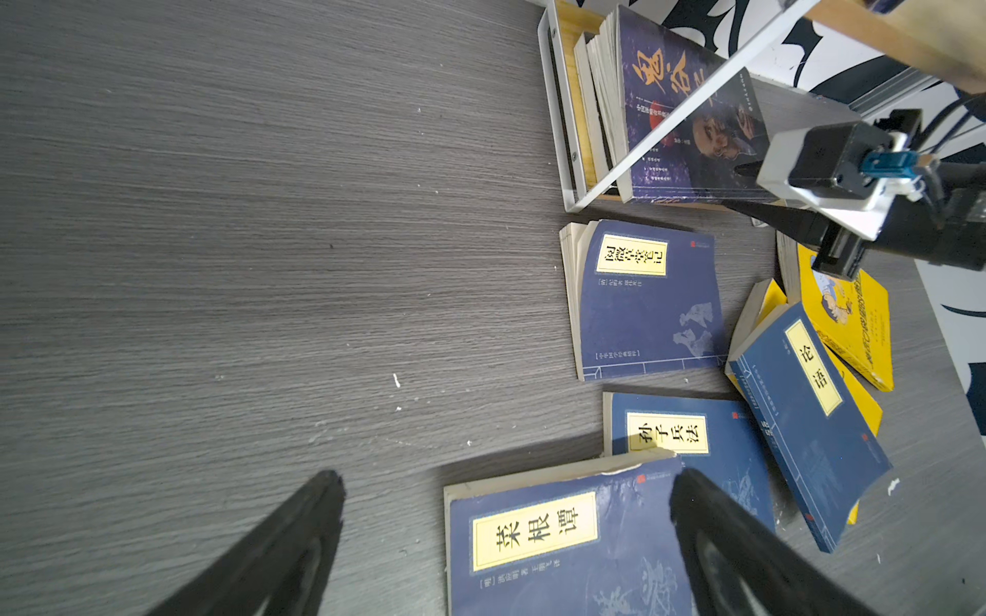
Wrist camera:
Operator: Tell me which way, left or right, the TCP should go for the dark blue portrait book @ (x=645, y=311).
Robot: right
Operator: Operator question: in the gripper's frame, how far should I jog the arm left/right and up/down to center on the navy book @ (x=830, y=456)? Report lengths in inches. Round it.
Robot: right: 13, then down: 8
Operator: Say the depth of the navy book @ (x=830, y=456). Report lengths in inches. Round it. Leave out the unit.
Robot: 14
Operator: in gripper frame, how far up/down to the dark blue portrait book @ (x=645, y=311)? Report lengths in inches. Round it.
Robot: down: 3
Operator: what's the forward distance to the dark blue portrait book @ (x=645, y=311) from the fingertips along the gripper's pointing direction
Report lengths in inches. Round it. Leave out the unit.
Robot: 9
